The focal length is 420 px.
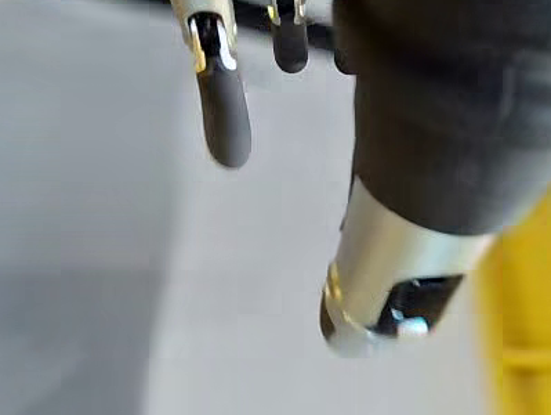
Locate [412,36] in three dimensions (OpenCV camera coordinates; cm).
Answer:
(1.8, -2.3, 5.3)

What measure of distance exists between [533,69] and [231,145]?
118 millimetres

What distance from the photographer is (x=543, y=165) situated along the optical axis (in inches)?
2.28

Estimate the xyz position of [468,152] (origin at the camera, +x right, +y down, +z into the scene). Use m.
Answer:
(0.029, -0.008, 0.058)

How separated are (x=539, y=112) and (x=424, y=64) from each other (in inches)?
0.67

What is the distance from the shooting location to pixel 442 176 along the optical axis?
6.4cm

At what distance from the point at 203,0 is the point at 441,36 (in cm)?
10.2

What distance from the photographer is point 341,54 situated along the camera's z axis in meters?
0.070

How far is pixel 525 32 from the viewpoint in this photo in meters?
0.046

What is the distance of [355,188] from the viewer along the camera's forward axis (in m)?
0.083

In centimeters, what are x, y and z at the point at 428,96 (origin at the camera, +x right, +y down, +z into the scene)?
(2.1, -1.6, 5.5)

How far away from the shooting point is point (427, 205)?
70 mm

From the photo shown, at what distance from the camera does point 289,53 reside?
0.166 meters

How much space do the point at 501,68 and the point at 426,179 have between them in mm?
22

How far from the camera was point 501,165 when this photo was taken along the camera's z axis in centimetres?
5.9

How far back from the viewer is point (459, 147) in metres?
0.058
